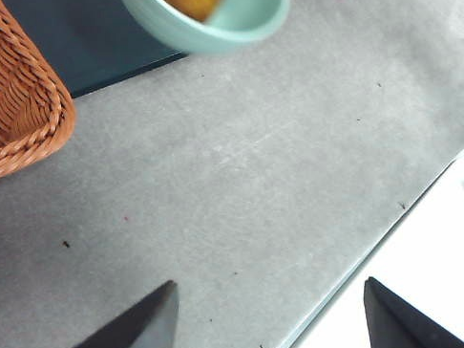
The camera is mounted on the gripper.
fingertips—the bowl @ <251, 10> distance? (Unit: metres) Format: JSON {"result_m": 0.328}
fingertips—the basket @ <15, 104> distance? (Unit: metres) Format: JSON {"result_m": 0.247}
